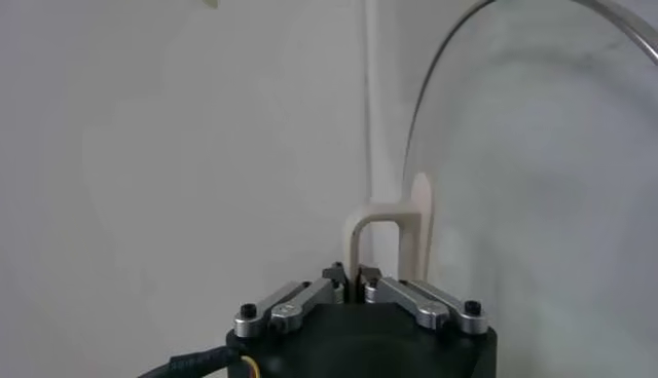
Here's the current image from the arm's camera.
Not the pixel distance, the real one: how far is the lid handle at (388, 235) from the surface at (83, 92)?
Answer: Around 53.9 centimeters.
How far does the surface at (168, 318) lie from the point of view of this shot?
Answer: Around 64.0 centimeters.
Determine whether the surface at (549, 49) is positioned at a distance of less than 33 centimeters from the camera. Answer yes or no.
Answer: Yes.
